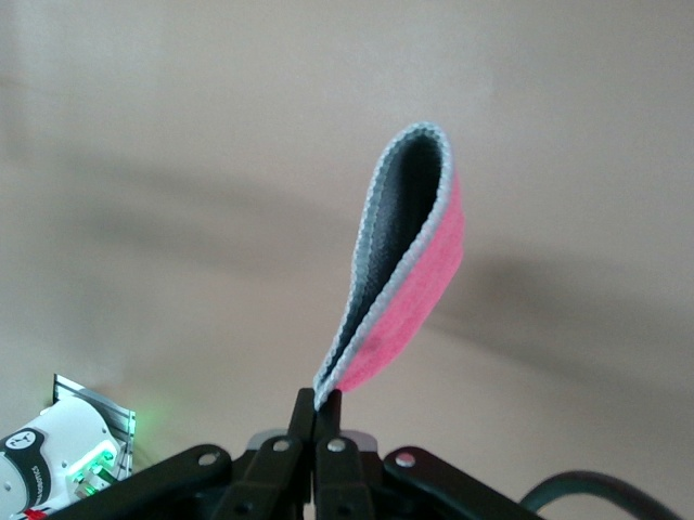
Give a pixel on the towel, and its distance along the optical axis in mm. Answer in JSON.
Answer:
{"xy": [408, 271], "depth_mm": 163}

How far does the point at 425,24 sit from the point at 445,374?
42.4 centimetres

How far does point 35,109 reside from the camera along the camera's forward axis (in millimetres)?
681

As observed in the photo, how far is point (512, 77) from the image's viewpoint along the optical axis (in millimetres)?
452

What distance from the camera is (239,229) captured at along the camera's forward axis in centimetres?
60.3

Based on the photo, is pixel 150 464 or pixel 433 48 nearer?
pixel 433 48

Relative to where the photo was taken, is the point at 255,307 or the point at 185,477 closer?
the point at 185,477

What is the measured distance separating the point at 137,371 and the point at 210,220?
1.064 feet

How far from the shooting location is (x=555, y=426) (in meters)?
0.515

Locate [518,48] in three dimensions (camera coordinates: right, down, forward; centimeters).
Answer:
(18.0, -22.8, 44.4)

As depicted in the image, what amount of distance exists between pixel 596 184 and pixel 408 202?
0.365 metres

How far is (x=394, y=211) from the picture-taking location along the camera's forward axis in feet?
0.577

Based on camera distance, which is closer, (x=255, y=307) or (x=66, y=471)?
(x=255, y=307)

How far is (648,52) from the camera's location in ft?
1.344

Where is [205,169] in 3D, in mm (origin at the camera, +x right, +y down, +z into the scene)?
(-207, -132, 600)

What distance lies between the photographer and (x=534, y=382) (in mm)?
512

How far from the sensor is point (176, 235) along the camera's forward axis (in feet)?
2.105

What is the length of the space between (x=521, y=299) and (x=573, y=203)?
0.123 metres
